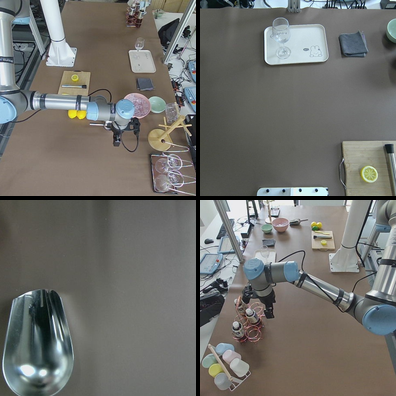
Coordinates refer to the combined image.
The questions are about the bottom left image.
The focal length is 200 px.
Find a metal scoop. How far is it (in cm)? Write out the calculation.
Pixel: (38, 344)
Edge pixels: (5, 343), (71, 343)
Apparent span = 71 − 5 = 66 px
Real span ≈ 9.1 cm
Depth = focal length × real span / apparent span = 200 × 9.1 / 66 = 27.6 cm
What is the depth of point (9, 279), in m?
0.301
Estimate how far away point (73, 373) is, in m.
0.309
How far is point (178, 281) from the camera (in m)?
0.302
